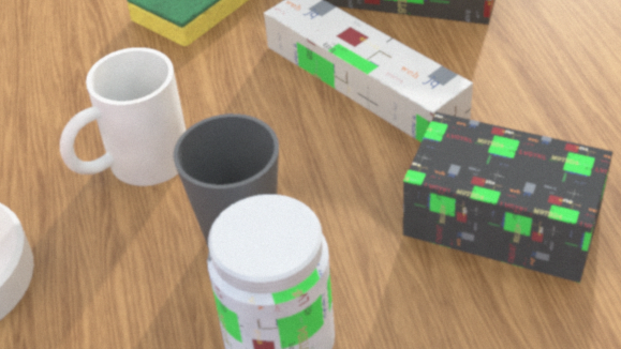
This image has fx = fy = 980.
what depth is the cup seen at (224, 163) at about 27.5 inches
What's the spatial distance between the cup seen at (224, 163) and the point at (319, 339)? about 6.1 inches
distance from the point at (578, 278) to the box seen at (505, 195)? about 3.1 inches
how far is it the point at (413, 170) to the point at (346, 47) about 6.7 inches
